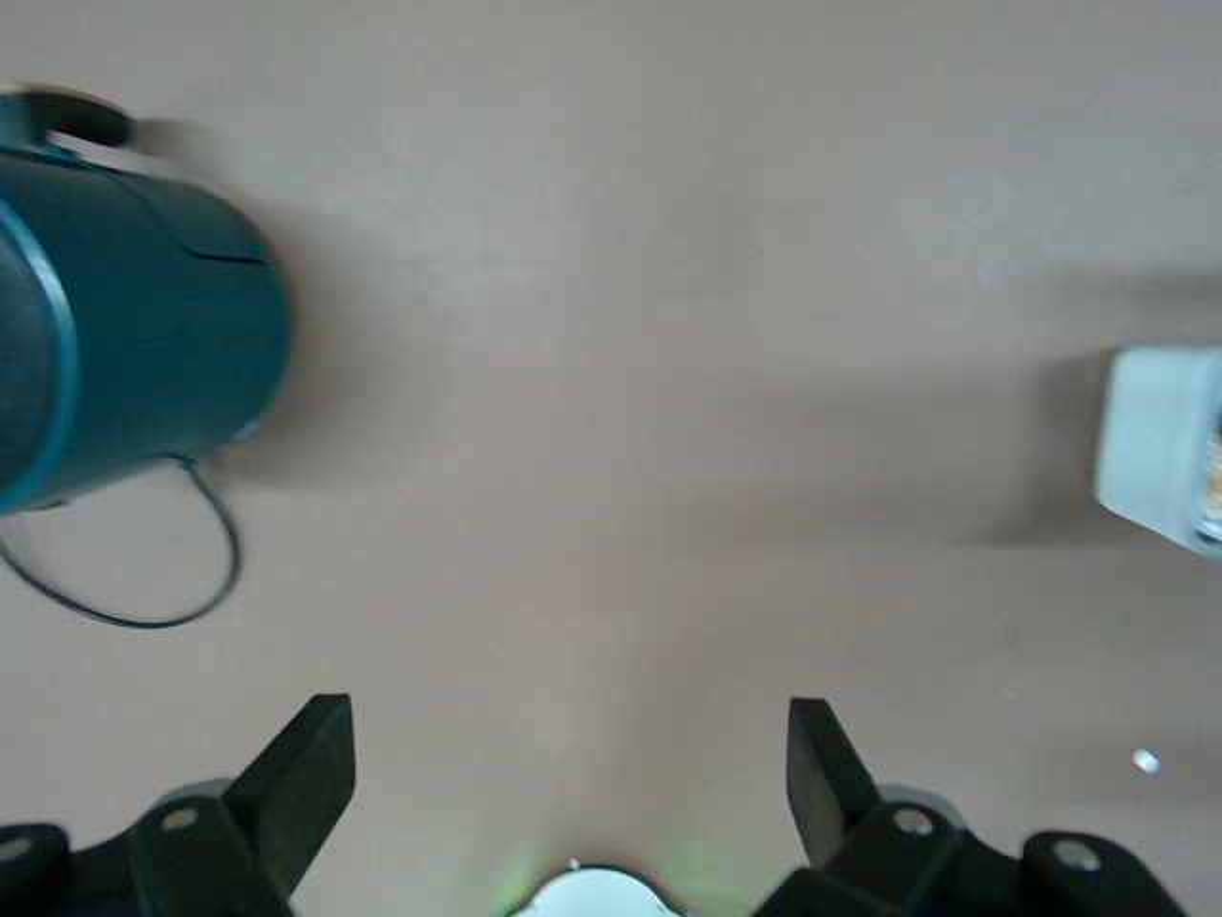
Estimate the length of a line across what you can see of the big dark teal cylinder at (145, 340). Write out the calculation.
Actual size ≈ 20.8 cm
Endpoints: (145, 176), (145, 467)
Apparent size = 467 − 176 = 291 px
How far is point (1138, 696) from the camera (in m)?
0.682
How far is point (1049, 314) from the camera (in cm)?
61.4
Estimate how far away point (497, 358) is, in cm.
63.2
